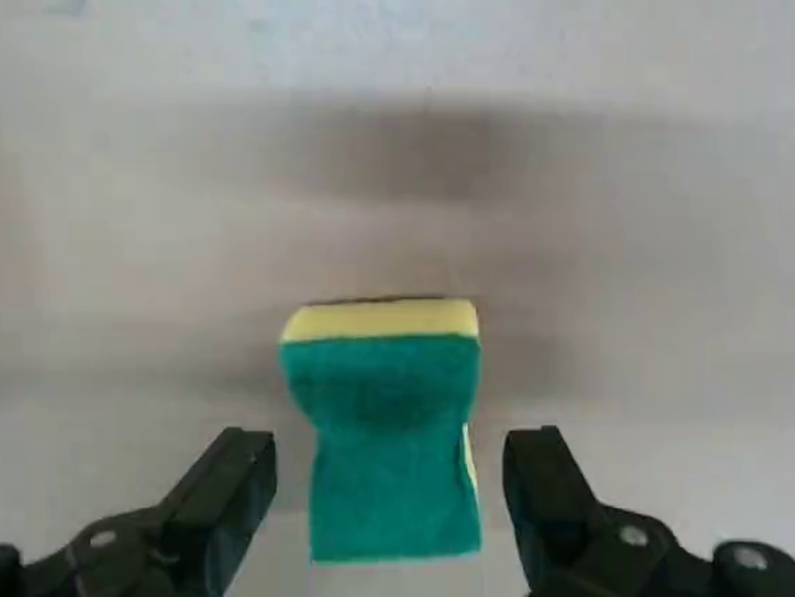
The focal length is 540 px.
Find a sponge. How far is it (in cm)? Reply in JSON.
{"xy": [382, 374], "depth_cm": 17.6}
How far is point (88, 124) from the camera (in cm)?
18.0
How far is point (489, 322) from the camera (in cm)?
20.6
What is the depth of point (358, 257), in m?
0.197
